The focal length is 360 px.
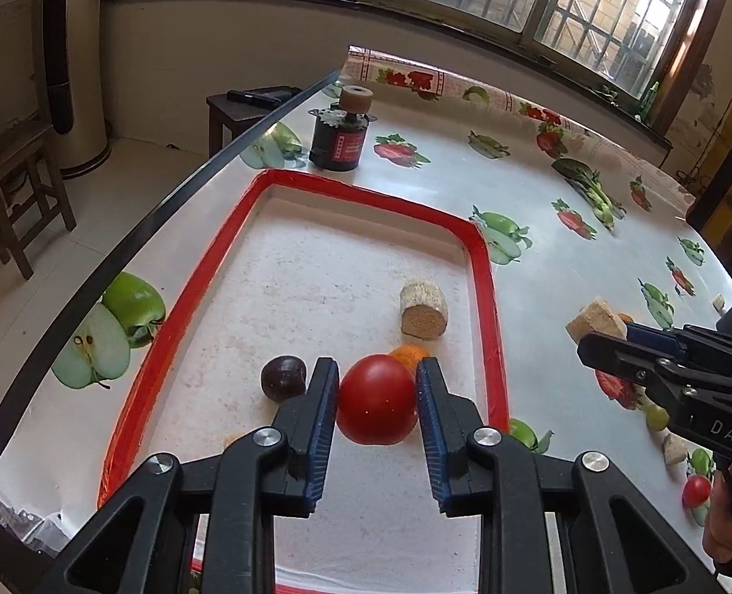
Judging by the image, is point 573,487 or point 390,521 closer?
point 573,487

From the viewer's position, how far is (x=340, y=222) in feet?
1.044

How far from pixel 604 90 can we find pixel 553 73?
27.9 centimetres

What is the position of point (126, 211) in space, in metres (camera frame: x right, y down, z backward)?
(-1.039, -0.353, -1.281)

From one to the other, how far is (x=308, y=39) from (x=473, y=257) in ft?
4.326

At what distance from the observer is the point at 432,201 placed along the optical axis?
385 mm

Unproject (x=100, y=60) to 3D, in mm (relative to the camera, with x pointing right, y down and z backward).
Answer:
(-1421, -1209, -1204)

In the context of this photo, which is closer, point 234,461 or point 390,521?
point 234,461

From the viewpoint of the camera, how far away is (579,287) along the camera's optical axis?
34.9 centimetres

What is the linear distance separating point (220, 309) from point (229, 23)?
1.517 meters

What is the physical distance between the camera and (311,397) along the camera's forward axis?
0.099 m

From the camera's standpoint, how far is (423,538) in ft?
0.548

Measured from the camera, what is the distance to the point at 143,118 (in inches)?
58.80

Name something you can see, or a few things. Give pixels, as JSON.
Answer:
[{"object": "small red fruit", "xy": [695, 490]}]

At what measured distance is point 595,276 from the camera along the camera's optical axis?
1.219 feet

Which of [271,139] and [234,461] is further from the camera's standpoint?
[271,139]

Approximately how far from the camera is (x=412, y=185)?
0.396 m

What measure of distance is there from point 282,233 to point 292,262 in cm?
3.4
